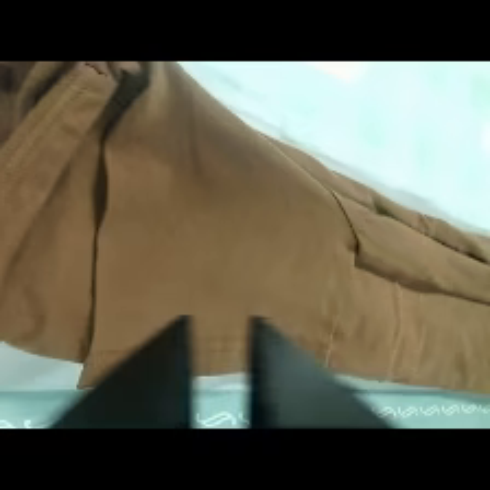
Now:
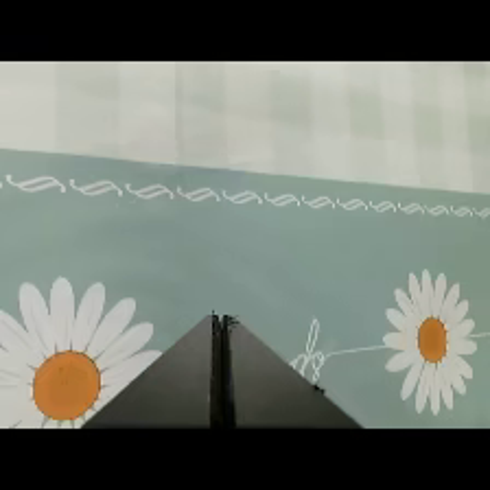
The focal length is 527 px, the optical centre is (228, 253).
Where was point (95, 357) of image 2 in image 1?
out of view
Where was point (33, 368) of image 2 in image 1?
out of view
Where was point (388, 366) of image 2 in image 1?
out of view
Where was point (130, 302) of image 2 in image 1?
out of view
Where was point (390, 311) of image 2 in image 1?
out of view
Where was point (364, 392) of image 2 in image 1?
out of view
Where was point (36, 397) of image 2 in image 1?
out of view
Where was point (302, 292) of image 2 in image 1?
out of view
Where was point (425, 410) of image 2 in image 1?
out of view
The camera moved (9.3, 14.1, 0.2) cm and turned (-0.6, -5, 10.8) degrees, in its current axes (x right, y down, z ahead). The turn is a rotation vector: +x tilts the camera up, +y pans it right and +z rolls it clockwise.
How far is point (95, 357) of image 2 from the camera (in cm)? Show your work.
Same point in image 1: out of view, so can't triangulate
Depth by eye ≈ 30.5 cm
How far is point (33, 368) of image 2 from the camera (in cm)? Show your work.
Same point in image 1: out of view, so can't triangulate
Depth by eye ≈ 28.7 cm
